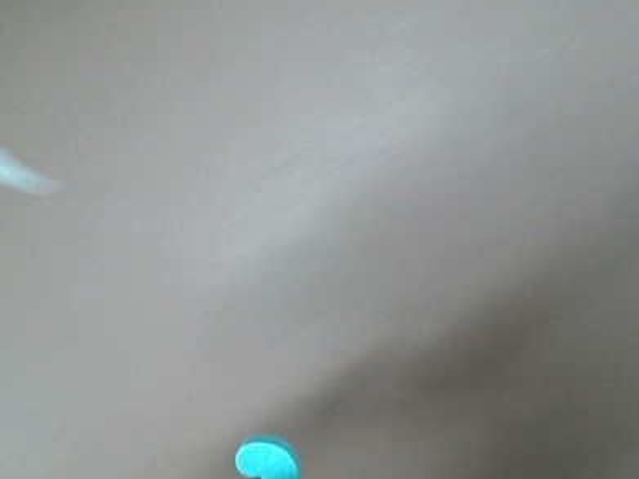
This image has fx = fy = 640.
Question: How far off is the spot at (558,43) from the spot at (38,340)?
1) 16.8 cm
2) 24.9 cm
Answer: 2

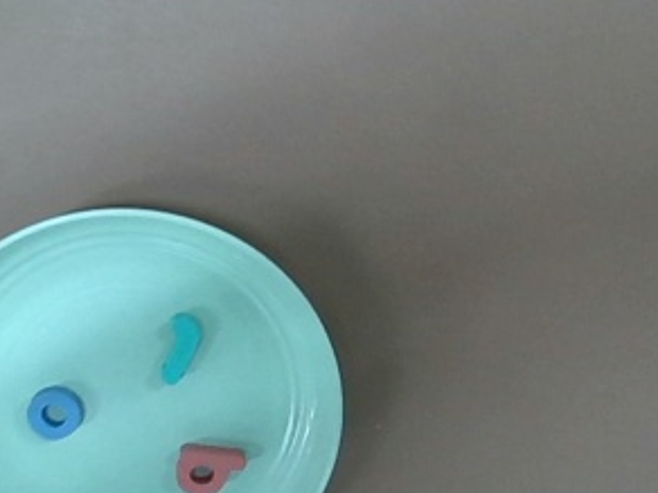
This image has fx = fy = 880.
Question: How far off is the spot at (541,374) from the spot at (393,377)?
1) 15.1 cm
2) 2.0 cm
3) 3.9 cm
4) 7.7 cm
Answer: 4

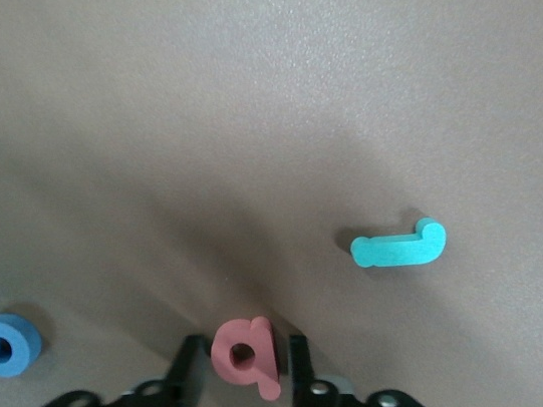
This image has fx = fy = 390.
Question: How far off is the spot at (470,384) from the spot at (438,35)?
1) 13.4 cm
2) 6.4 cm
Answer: 1

